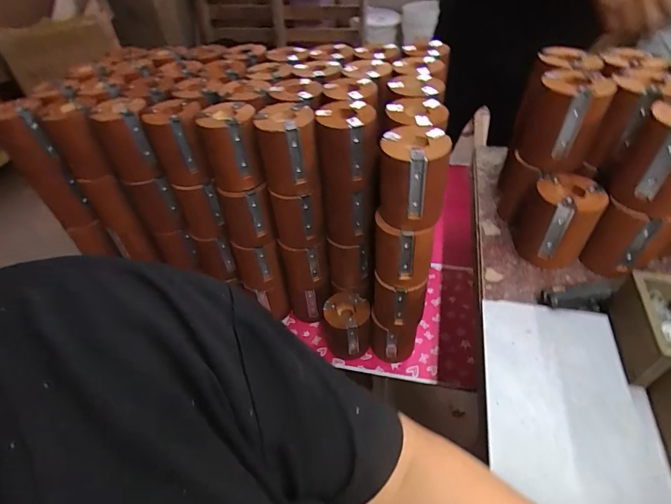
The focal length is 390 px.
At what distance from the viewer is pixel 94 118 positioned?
55.2cm

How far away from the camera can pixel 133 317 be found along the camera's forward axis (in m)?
0.15

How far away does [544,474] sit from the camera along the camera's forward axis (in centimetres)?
32.9

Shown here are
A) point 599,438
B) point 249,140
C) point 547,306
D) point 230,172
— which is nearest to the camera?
point 599,438

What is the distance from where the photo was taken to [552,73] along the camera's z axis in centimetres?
48.4

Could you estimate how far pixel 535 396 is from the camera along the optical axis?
0.38 m

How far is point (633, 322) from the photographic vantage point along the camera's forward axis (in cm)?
39.0

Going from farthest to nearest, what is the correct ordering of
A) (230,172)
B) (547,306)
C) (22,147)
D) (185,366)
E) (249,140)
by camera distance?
(22,147)
(230,172)
(249,140)
(547,306)
(185,366)

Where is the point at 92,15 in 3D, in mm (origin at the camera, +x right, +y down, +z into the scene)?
(-1148, -1117, 1831)

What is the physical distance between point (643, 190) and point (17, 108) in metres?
0.85

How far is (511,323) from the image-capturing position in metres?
0.43

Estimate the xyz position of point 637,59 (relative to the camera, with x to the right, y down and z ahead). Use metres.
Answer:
(0.399, -0.254, 0.511)

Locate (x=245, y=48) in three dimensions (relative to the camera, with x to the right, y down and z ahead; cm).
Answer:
(-16.3, -36.9, 70.3)

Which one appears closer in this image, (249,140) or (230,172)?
(249,140)

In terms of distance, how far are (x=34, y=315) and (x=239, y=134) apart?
420mm

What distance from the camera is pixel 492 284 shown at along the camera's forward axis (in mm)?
500

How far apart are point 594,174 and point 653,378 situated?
26.6 cm

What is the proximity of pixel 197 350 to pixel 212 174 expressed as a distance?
1.511 feet

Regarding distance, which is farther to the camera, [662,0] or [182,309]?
[662,0]

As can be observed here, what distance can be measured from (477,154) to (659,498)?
0.57 meters

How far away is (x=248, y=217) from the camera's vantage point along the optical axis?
1.981 feet

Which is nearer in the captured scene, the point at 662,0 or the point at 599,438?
the point at 599,438

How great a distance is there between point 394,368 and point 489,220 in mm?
299
